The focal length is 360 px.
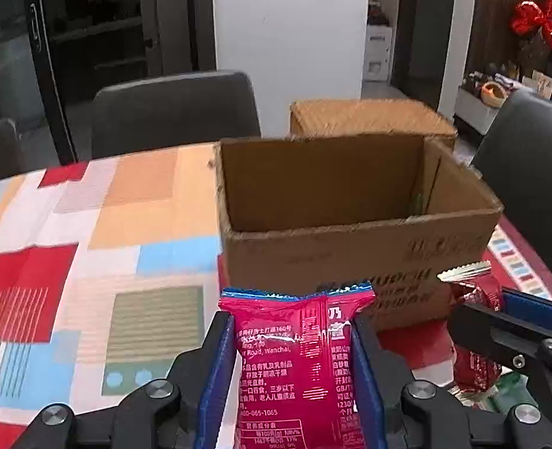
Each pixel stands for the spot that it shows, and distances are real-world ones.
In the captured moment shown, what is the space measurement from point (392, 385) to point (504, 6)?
2814mm

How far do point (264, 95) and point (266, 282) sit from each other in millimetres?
1260

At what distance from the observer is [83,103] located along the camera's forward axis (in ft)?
9.150

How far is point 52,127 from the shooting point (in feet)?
4.528

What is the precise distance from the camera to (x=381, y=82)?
3.424 meters

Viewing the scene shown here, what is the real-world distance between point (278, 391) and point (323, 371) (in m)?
0.015

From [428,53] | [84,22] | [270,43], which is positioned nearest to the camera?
[270,43]

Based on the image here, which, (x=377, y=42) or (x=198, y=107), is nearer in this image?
(x=198, y=107)

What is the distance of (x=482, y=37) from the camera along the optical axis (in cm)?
198.8

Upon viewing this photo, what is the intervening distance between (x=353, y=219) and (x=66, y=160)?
1.558m

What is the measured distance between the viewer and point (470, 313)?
121mm

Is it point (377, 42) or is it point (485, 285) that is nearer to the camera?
point (485, 285)

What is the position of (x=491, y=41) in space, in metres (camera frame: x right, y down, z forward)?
(1.514, -1.316, 1.997)

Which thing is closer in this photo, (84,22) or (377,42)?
(84,22)

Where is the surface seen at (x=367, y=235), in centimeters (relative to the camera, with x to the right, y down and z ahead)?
(6.4, 0.8, 24.8)

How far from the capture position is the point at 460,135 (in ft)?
7.834

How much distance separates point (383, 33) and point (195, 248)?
3.477m

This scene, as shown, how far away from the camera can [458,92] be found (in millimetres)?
2227

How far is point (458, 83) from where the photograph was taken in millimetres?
2262

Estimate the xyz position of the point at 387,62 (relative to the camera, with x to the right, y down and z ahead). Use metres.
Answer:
(1.128, -1.668, 3.310)

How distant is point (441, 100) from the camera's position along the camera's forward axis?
2549 millimetres

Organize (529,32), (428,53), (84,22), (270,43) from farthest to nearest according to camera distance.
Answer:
1. (428,53)
2. (84,22)
3. (529,32)
4. (270,43)

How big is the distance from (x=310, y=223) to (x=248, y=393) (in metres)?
0.323
